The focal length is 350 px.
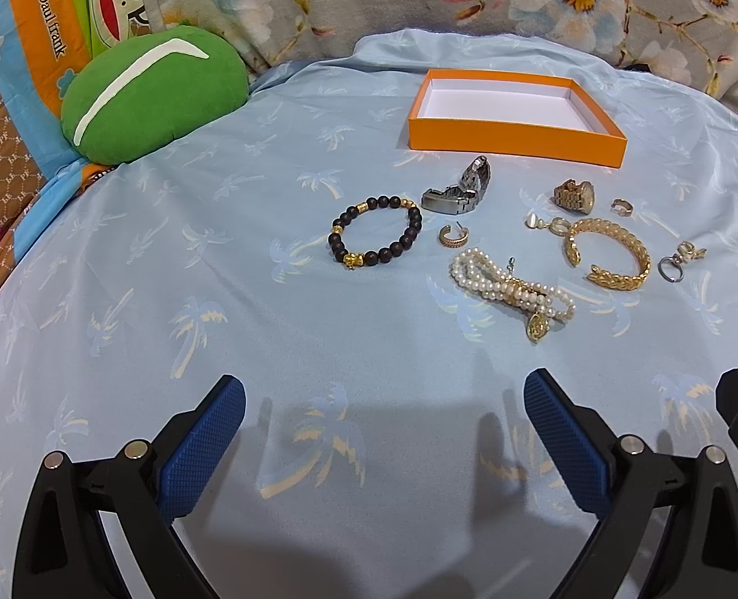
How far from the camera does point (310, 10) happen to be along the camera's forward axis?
1.427ft

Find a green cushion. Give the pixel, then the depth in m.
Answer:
(152,92), 0.398 m

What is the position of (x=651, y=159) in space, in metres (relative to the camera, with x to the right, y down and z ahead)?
(0.298, -0.142, 0.251)

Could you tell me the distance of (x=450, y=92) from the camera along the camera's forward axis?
40.1 centimetres

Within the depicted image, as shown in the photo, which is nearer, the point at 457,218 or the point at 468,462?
the point at 468,462

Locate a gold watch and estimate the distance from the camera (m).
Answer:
(574, 194), 0.200 m

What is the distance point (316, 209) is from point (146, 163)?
341 millimetres

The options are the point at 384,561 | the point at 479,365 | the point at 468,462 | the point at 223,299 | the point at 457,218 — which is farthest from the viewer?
the point at 457,218

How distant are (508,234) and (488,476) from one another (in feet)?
0.483

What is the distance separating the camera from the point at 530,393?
0.354 ft

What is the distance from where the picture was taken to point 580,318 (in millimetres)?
154

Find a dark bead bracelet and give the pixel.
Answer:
(377, 238)

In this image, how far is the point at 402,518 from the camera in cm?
10.9

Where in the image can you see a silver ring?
[670, 270]

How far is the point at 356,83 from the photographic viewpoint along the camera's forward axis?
44.7 centimetres

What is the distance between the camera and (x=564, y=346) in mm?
145

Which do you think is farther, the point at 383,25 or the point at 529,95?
the point at 383,25

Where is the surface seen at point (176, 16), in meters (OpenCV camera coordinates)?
(-0.413, -0.572, 0.449)

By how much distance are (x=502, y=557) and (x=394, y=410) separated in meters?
0.076

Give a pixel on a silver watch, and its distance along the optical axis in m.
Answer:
(458, 188), 0.226 m

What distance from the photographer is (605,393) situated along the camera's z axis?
0.410 ft

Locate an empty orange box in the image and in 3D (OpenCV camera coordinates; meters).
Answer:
(517, 137), at (0.130, -0.140, 0.258)

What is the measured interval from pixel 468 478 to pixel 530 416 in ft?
0.111
